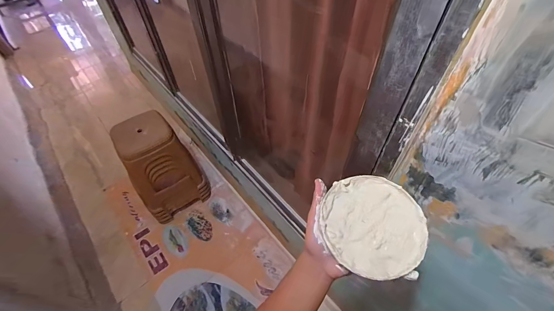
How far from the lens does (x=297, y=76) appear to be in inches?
48.06

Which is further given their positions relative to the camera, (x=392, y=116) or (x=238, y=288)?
(x=238, y=288)

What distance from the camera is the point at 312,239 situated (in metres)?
0.396

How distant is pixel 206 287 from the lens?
54.84 inches

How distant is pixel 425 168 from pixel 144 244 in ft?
5.006

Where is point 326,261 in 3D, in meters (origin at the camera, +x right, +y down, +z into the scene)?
(0.072, 0.152, 0.388)

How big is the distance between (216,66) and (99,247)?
4.180 ft

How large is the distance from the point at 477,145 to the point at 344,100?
0.648 m

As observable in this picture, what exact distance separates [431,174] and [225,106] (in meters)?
0.881

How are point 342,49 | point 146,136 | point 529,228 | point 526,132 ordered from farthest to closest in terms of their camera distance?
point 146,136 > point 342,49 > point 529,228 > point 526,132

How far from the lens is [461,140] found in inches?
16.00

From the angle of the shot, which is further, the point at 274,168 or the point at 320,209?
the point at 274,168

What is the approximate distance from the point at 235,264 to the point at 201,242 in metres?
0.235

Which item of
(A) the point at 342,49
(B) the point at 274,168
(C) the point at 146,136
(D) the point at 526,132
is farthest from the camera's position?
(B) the point at 274,168

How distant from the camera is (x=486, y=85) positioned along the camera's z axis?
344 mm

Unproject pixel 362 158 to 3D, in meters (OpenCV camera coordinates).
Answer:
(0.199, 0.007, 0.629)

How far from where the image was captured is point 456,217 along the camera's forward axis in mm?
492

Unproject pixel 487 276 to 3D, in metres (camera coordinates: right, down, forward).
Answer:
(0.390, 0.225, 0.500)

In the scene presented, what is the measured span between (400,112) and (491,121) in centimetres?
13.9

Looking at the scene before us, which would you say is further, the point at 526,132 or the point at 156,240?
the point at 156,240

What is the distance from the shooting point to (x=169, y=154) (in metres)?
1.368

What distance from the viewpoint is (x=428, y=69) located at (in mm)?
397

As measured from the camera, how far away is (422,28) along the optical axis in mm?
377
